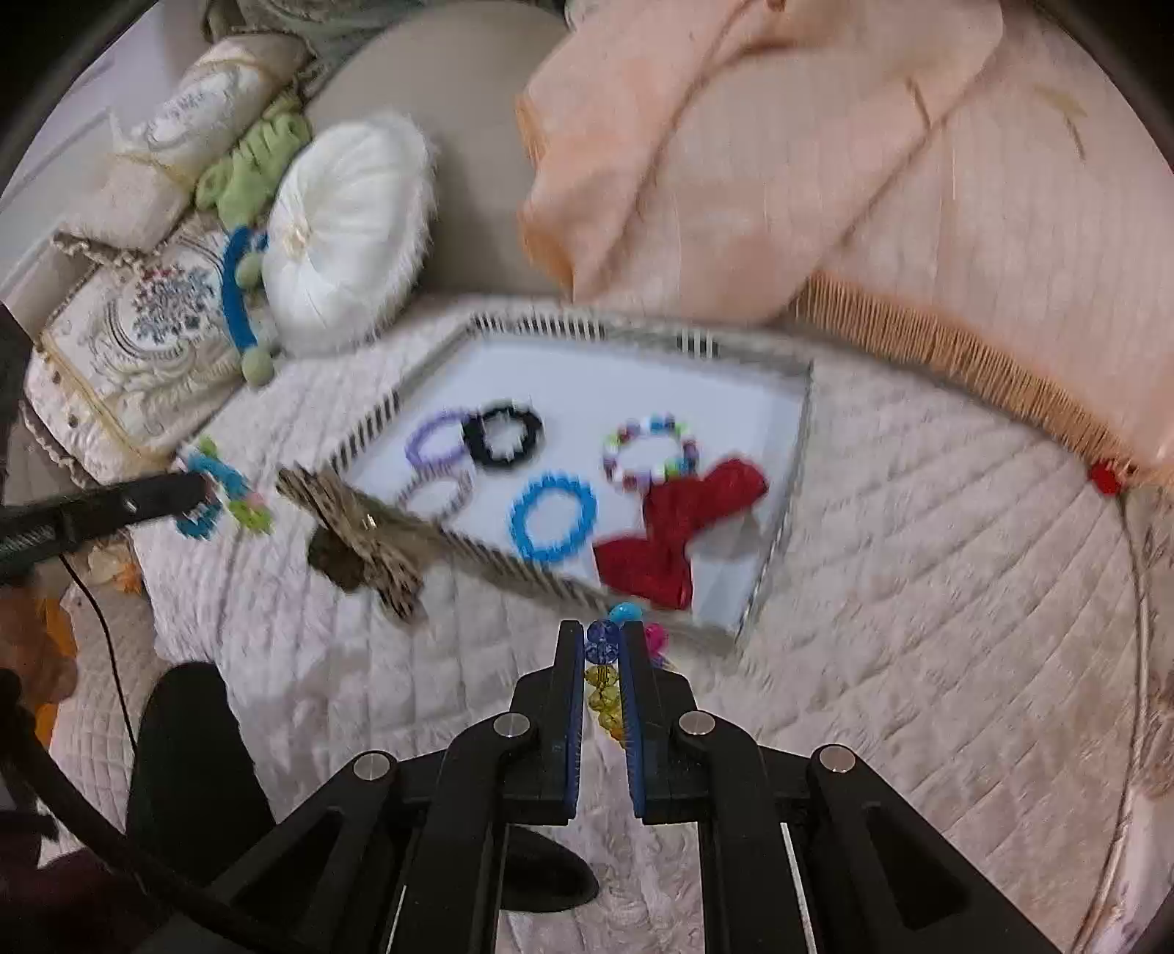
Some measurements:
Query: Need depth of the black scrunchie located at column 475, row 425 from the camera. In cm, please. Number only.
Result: 33.8
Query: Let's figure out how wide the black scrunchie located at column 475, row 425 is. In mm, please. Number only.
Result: 59
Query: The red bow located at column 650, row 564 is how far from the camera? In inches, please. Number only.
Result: 9.5
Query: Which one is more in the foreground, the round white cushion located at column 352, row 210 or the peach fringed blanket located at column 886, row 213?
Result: peach fringed blanket
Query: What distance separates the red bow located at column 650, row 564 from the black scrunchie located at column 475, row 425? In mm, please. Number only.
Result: 184
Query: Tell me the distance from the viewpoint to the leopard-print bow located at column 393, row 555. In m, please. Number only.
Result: 0.272
